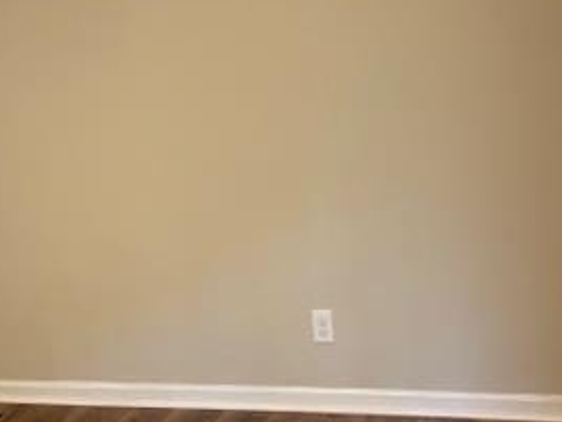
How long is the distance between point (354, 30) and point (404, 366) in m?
1.27

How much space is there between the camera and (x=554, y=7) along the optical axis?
3730 millimetres

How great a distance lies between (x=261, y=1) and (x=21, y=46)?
1.01 metres

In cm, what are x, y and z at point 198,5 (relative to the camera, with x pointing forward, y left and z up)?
(405, 31, 77)

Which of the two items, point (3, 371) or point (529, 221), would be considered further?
point (3, 371)

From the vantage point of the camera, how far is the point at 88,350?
444cm

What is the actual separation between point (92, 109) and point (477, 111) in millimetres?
1483

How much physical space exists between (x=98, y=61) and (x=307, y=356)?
1397 millimetres

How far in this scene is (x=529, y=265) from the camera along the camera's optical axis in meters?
3.92

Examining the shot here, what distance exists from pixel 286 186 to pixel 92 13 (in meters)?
1.01

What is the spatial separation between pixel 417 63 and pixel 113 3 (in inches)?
46.9

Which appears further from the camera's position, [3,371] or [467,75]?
[3,371]

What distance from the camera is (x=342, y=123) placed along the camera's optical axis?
3.99m

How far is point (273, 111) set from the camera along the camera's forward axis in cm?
404

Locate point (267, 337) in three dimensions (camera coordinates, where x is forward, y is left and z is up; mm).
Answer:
(4218, 54, -489)

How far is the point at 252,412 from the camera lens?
4.25 meters

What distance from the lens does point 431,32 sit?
384 centimetres

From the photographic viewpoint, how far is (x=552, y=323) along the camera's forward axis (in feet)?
12.9

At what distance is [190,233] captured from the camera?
422cm

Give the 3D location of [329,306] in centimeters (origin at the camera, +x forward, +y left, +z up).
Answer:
(413, -18, -36)
